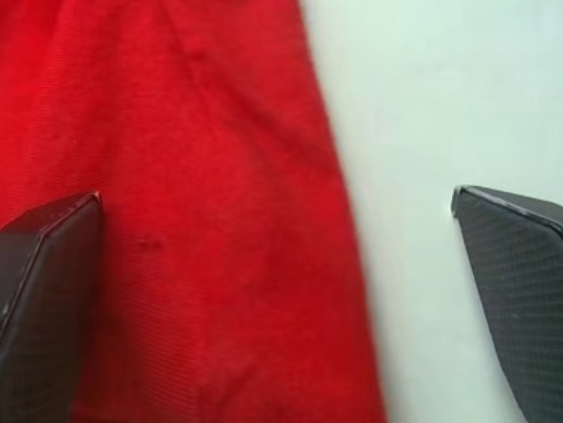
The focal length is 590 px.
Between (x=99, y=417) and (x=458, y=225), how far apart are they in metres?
0.068

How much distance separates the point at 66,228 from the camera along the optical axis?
78 millimetres

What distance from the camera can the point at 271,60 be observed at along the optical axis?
0.113 m

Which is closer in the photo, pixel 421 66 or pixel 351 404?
pixel 351 404

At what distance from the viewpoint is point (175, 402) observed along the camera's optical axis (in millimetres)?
83

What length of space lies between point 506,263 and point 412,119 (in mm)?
38

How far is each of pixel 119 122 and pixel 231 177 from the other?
0.076 feet

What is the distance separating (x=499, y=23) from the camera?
122 millimetres

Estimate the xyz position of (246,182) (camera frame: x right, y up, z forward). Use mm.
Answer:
(-6, 5, 98)

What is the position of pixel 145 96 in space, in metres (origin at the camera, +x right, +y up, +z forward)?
(-0.024, 0.021, 0.103)

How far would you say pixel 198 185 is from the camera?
9.8 cm

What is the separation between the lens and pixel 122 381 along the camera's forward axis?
0.087 metres

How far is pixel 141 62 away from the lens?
10.5 cm

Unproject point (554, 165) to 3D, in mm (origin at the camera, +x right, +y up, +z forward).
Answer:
(48, 8, 110)

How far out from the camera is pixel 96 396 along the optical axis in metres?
0.087

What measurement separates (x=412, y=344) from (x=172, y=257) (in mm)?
42

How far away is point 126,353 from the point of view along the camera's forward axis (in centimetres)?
8.8

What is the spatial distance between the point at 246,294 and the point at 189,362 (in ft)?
0.041

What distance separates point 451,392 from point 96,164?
0.225 feet
